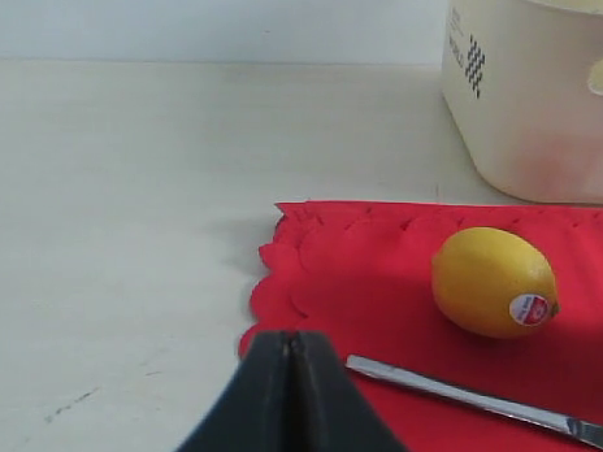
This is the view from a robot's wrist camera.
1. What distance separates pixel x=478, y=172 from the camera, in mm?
Looks like 501 mm.
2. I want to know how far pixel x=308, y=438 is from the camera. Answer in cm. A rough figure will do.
It's about 8 cm away.
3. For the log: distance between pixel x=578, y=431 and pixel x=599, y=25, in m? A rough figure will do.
Straight line: 0.22 m.
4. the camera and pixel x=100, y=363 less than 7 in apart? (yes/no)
no
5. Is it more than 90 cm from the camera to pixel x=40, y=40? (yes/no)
no
